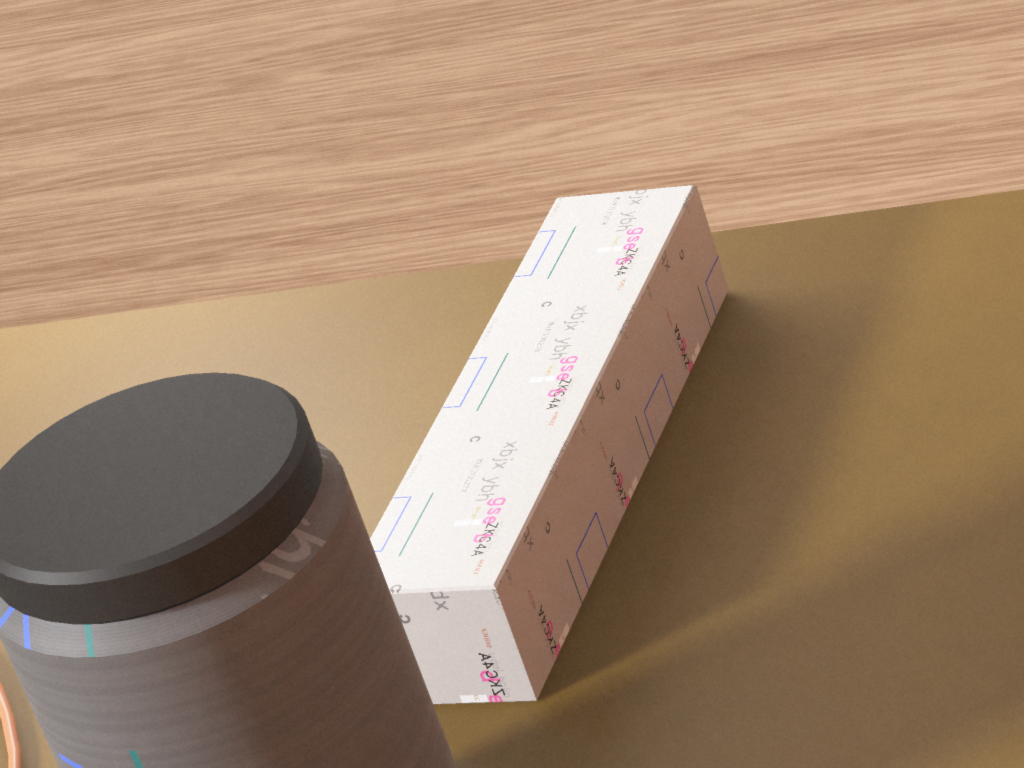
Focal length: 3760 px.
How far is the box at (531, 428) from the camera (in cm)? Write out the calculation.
Physical size ≈ 6.0 cm
Edge pixels: (451, 391), (639, 479)
Apparent size = √((639 - 451)² + (479 - 391)²) = 208 px
Depth = focal length · physical size / apparent size = 3760 · 6.0 / 208 = 108.5 cm
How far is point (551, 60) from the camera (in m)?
2.839
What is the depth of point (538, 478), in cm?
102.9
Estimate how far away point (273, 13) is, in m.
3.059
